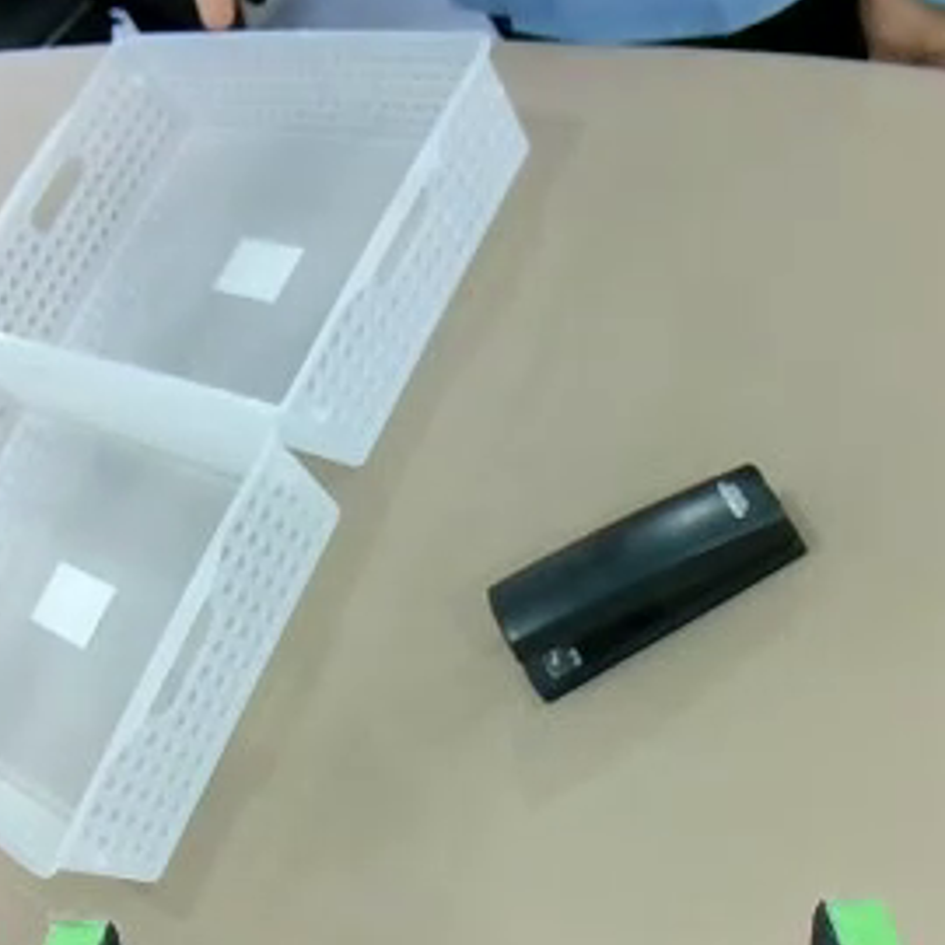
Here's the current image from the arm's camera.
Question: From this vantage point, how far off is the small white sticker at column 257, row 267?
Answer: 0.68 meters

Question: What does the small black stapler at column 631, row 582 measure lengthwise?
Answer: 0.11 meters

Question: Tell me the distance from the viewpoint to the small black stapler at column 631, row 582.
Answer: 0.46 meters

